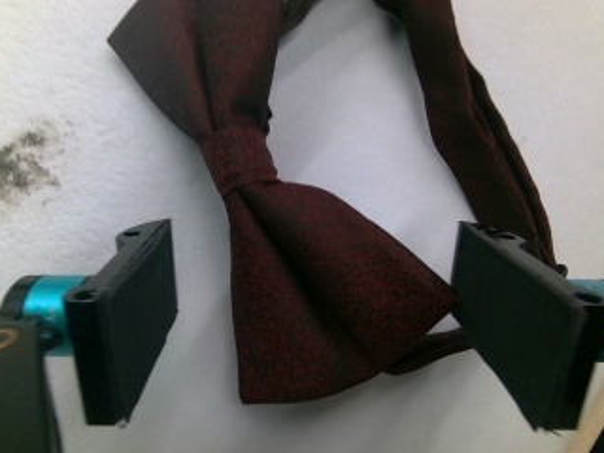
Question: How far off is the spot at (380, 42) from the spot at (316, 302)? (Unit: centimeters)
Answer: Looks like 9.7 cm.

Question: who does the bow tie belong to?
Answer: can't tell from the photo

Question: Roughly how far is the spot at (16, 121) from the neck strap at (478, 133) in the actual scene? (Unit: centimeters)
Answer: Roughly 14.4 cm.

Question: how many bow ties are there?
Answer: just one

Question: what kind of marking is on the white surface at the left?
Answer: a dark, smudgy speckled stain

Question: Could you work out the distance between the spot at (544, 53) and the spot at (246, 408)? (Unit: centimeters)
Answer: About 15.2 cm.

